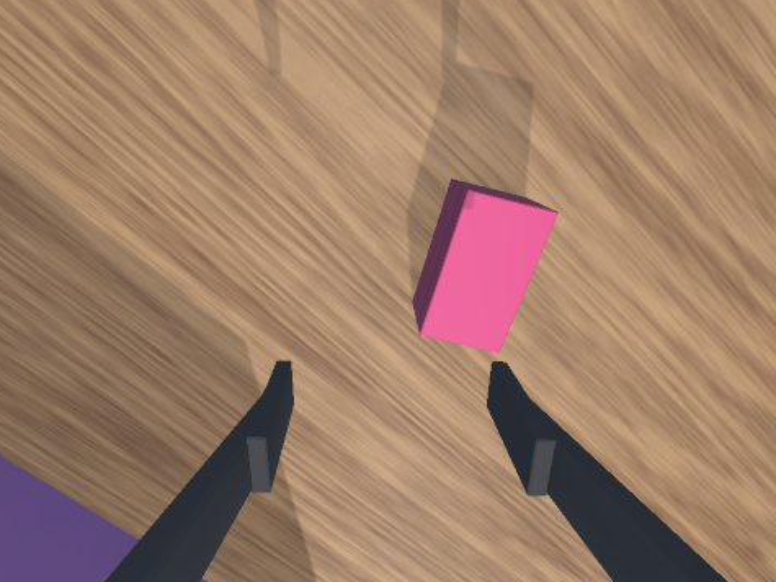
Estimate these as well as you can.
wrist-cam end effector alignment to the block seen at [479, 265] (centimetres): right by 4.4 and up by 3.3
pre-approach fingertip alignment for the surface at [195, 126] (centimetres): left by 10.1 and up by 9.6
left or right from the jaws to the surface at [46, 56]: left
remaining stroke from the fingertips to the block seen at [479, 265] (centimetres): 4.8
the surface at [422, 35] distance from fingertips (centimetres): 16.5
